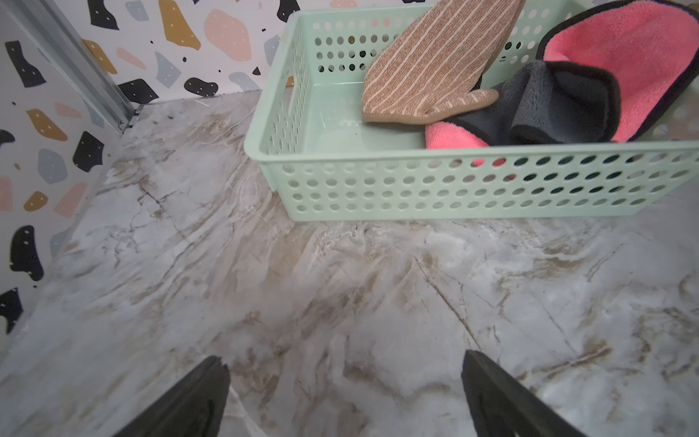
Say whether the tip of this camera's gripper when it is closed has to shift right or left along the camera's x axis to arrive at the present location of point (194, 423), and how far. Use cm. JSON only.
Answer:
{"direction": "left", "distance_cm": 4.8}

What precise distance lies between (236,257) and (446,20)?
337mm

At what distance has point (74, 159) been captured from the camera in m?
0.305

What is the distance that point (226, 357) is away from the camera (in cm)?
16.9

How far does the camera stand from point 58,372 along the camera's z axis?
0.555 feet

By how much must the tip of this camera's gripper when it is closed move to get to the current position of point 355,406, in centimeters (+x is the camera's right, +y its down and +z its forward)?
(0.5, 5.6, 5.6)

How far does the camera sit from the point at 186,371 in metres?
0.166

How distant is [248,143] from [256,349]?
133mm

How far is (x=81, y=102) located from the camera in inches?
12.70

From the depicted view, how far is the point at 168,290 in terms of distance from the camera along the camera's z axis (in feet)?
0.647

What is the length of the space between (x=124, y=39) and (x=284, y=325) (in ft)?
1.376

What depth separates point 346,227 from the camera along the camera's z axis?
0.220m

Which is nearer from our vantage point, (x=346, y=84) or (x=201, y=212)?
(x=201, y=212)

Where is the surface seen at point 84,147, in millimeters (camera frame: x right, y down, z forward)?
(-343, -92, 319)

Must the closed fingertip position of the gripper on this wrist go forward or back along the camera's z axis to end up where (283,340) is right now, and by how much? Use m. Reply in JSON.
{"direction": "forward", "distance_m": 0.078}

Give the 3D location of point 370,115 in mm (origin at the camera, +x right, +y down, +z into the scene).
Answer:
(27, -112, 274)

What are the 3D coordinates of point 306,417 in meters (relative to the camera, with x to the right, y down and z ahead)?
(-0.024, 0.112, 0.150)

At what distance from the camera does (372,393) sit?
0.155m

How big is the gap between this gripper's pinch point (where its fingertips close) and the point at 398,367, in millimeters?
84

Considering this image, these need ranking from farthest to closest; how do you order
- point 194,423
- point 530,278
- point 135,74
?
point 135,74 > point 530,278 > point 194,423

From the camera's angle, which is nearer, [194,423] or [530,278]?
[194,423]

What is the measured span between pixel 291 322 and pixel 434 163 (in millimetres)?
147

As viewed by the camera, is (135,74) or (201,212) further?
(135,74)

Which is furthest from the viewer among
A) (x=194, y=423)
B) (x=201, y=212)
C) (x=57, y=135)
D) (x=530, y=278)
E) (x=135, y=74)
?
(x=135, y=74)

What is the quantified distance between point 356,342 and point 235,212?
0.515ft

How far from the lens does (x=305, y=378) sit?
0.161 meters

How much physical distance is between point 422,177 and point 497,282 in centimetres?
9.8
